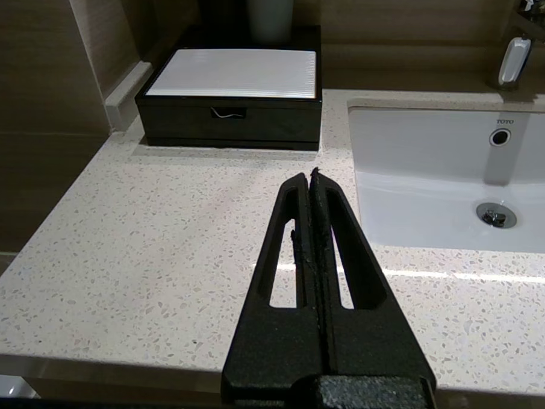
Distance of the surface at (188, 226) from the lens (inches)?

15.1 inches

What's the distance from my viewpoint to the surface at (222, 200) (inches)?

16.2 inches

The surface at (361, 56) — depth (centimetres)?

64.9 centimetres

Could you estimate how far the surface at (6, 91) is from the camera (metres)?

0.495 metres

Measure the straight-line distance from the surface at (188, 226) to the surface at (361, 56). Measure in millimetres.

441 millimetres

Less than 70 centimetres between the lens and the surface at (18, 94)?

yes

